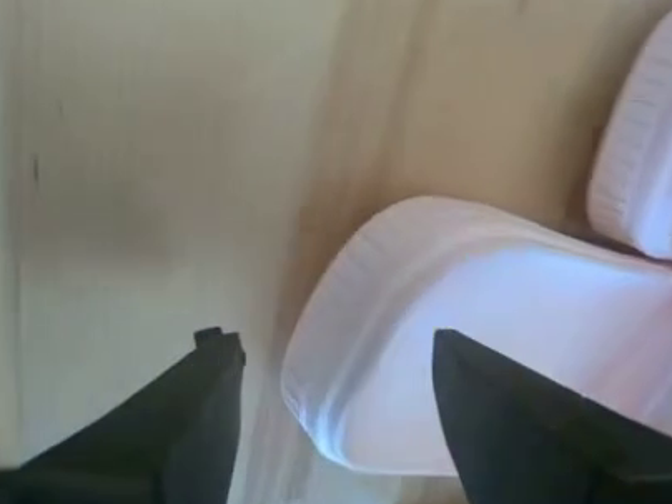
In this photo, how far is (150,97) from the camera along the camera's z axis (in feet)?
0.312

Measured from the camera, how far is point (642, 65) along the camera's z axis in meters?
0.154

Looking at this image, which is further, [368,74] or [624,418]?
[368,74]

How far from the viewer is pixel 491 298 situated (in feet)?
0.491

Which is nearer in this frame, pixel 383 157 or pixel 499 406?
pixel 499 406

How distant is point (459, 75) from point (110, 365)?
4.08 inches

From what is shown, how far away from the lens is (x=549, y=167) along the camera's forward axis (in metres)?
0.160

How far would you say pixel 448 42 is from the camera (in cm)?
12.4

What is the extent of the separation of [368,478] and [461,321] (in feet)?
0.227

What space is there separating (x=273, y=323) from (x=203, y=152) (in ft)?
0.155

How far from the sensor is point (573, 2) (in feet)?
0.455

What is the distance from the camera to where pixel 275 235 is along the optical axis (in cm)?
12.1

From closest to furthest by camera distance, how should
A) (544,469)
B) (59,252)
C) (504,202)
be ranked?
1. (544,469)
2. (59,252)
3. (504,202)

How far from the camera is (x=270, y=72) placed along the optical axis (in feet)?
0.344

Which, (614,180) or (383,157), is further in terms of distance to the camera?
(614,180)

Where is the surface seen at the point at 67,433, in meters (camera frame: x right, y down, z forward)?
(-0.060, 0.040, 0.114)

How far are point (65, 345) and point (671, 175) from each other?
0.159 m

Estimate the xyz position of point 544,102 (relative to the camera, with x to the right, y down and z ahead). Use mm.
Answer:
(55, -40, 148)

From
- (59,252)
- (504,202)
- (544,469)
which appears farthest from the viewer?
(504,202)

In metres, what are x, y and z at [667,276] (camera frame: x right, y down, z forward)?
(0.100, 0.008, 0.168)

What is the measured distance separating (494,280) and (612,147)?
0.055 metres

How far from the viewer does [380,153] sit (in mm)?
127
